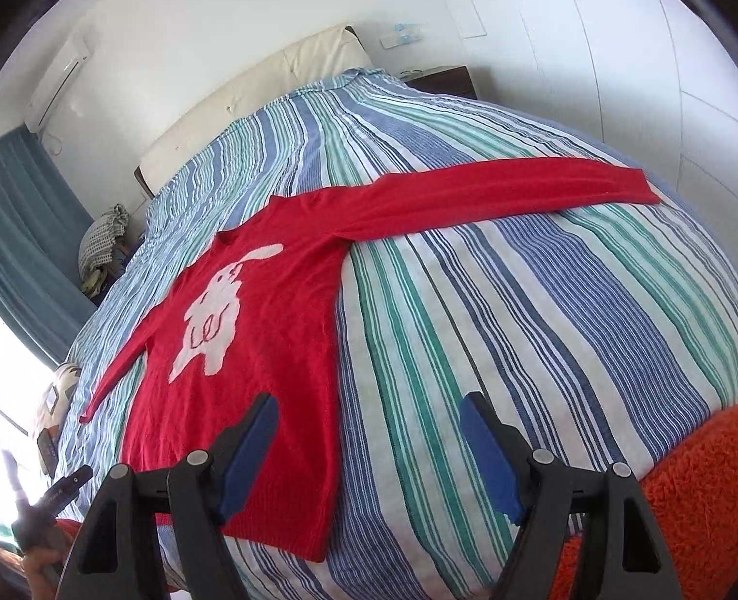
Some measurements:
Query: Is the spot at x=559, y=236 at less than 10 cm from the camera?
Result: No.
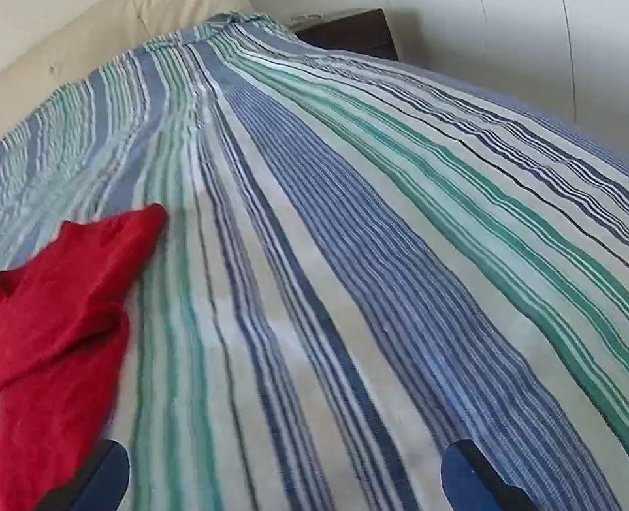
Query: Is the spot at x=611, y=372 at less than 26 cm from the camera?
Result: Yes.
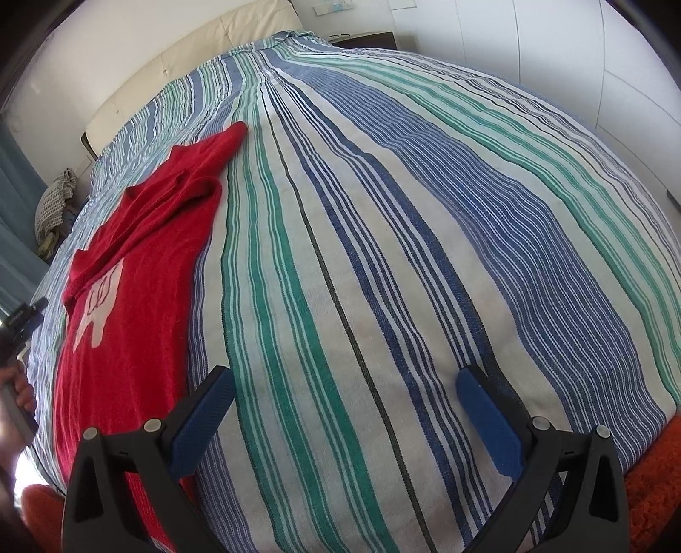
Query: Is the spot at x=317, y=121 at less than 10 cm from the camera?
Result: No.
